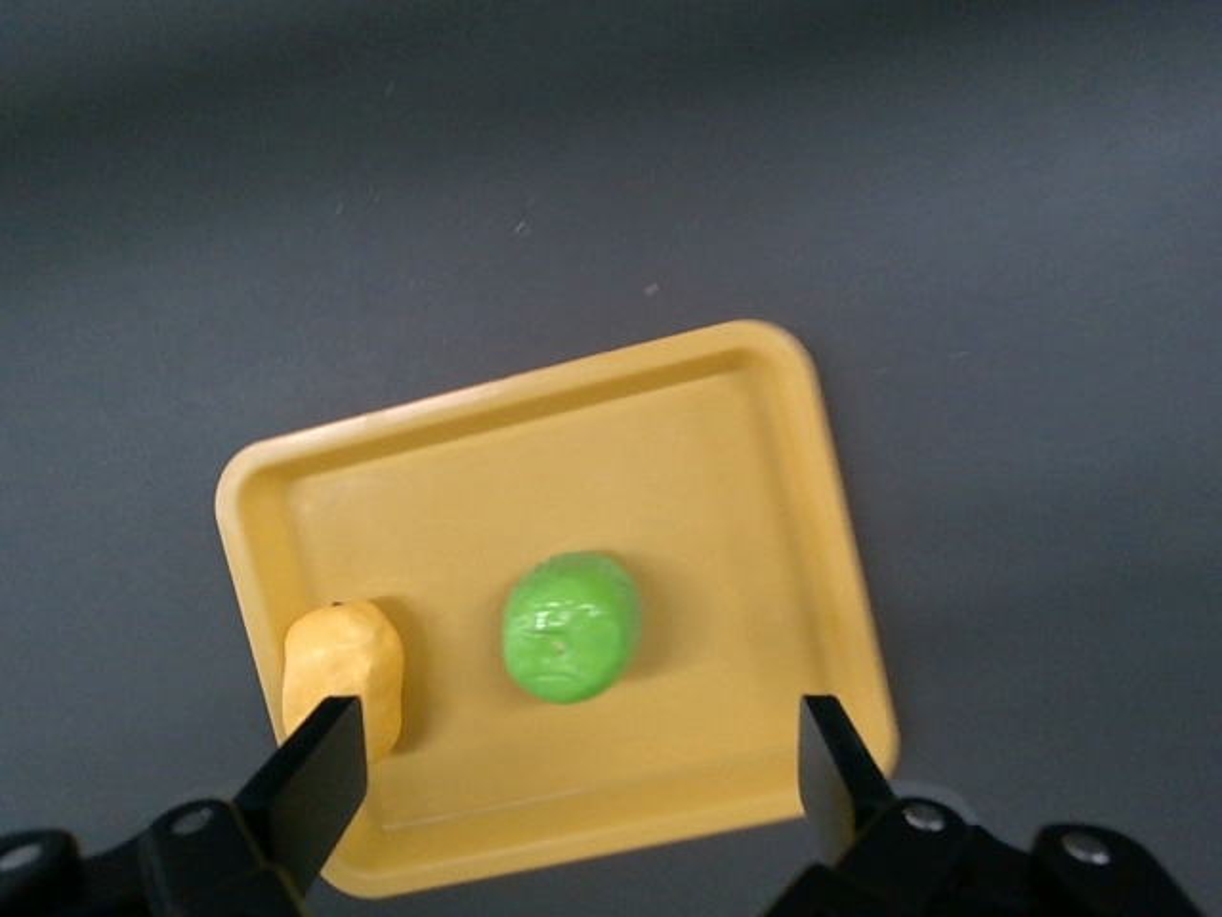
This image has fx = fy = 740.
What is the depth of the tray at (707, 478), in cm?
40.4
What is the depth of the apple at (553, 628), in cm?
37.8
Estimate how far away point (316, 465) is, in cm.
41.3
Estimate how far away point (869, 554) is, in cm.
41.0
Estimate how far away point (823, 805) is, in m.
0.130
